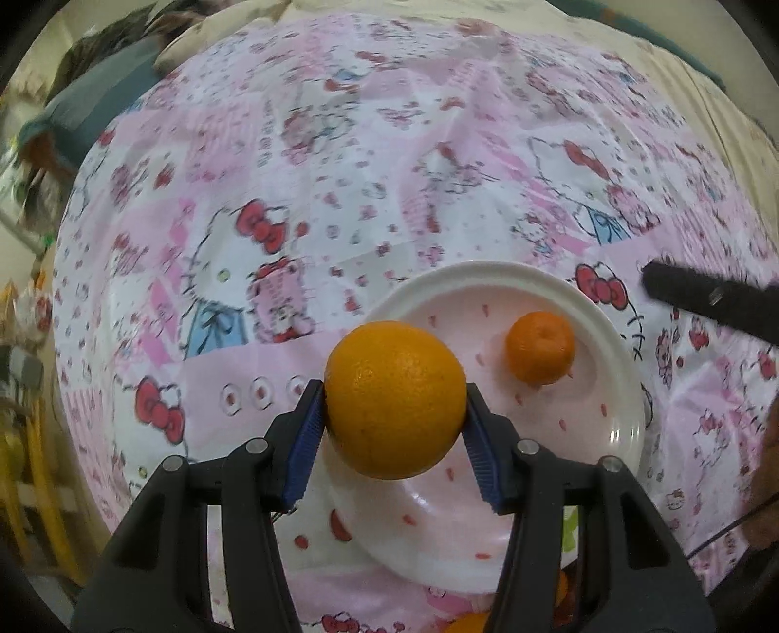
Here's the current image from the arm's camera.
Does the large orange stretch wider than 2.6 centimetres? (Y/N) Answer: Y
Can you measure the plate near (628,390) to the large orange near (395,400)? I need it in centimeters. Answer: 16.3 centimetres
farther from camera: the large orange or the plate? Answer: the plate
